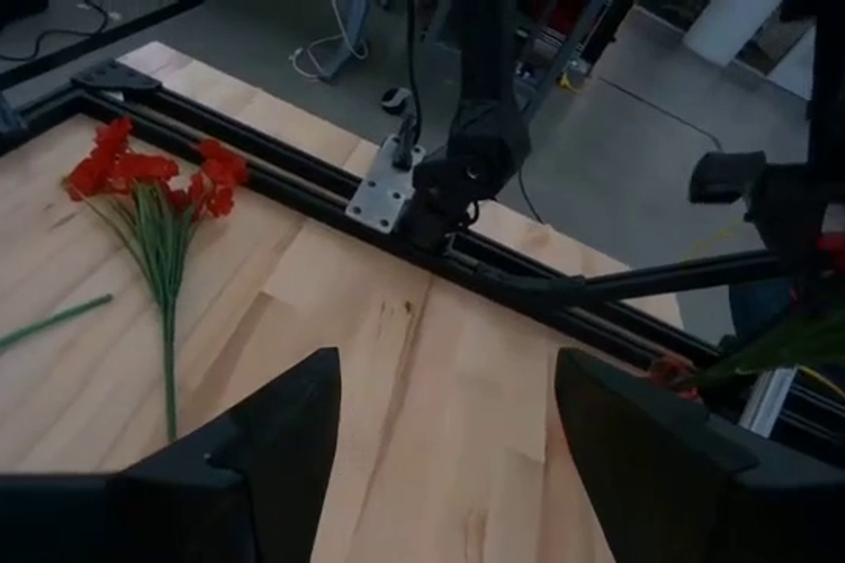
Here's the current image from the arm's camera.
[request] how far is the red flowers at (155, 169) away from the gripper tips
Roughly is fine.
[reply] around 16 inches
